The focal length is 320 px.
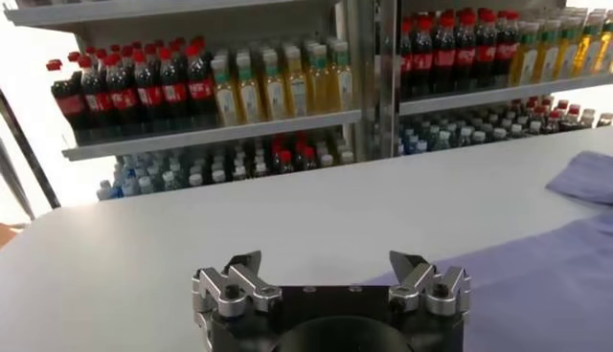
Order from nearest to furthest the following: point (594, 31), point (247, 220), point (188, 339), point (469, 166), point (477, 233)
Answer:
point (188, 339) → point (477, 233) → point (247, 220) → point (469, 166) → point (594, 31)

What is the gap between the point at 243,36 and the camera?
1.16 meters

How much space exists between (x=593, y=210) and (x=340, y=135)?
0.91 meters

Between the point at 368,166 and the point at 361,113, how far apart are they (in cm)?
54.8

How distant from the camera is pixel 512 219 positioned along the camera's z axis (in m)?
0.34

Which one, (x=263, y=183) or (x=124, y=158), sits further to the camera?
(x=124, y=158)

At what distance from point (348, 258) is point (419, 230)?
0.291ft

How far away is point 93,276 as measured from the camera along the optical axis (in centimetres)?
31.6

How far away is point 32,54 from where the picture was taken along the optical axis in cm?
123.1

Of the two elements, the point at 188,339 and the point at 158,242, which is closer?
the point at 188,339

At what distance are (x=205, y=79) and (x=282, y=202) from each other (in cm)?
64.0

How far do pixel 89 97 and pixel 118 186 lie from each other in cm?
31.8

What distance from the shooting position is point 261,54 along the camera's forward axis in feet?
3.15

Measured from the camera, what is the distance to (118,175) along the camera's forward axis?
3.623ft

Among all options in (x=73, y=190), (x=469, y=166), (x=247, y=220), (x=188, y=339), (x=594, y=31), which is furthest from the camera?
(x=73, y=190)

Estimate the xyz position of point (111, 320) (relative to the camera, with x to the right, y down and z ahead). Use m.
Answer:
(-0.170, 0.122, 0.267)

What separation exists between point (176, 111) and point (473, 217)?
85.2 cm

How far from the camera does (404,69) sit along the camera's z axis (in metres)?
0.98

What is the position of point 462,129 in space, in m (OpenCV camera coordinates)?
(0.544, -0.176, 1.115)

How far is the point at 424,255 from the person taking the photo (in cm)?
30.5

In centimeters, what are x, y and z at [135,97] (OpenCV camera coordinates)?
(-49.5, -23.3, 88.9)

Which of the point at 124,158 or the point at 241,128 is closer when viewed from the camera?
the point at 241,128

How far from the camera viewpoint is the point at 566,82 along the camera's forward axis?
104.7 centimetres
